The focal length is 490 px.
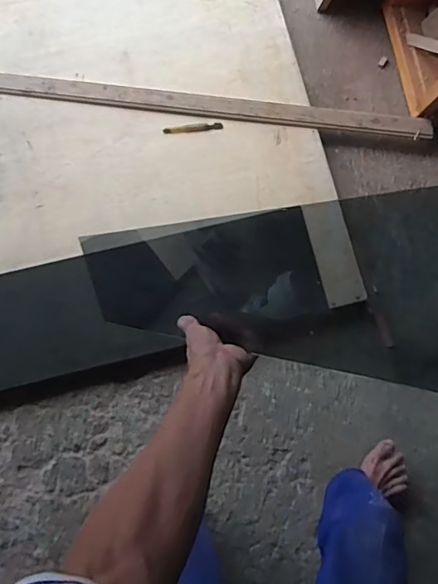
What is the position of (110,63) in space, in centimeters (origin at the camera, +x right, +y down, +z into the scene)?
(-30.2, -66.1, 133.9)

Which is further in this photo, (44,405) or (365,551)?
(44,405)

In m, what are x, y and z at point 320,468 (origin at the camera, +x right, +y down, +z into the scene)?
(0.244, 0.385, 1.210)

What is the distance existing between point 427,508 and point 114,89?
129.7 centimetres

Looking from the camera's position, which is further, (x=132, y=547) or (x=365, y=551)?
(x=365, y=551)

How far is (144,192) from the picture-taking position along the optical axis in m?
1.29

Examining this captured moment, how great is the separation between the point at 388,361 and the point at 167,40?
1052mm

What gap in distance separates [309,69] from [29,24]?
82.9 centimetres

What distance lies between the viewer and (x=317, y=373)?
124.7 centimetres

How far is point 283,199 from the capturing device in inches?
48.89

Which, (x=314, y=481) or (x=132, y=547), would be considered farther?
(x=314, y=481)

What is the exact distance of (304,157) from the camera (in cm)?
125.2

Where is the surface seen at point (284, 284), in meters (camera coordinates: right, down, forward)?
(0.233, -0.048, 1.695)

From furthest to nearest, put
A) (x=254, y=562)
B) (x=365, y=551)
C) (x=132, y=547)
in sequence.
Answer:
(x=254, y=562)
(x=365, y=551)
(x=132, y=547)

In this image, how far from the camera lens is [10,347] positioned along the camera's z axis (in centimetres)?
129.0

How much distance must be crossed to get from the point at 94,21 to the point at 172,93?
13.43 inches

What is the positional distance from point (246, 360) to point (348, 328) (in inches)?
26.95

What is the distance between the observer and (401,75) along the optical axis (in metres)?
1.28

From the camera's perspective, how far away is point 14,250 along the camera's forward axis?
131.6cm

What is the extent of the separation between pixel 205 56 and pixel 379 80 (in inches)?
19.82

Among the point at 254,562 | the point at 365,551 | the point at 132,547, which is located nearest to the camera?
the point at 132,547

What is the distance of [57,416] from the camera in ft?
4.19

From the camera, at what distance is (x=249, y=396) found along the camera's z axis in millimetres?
1246
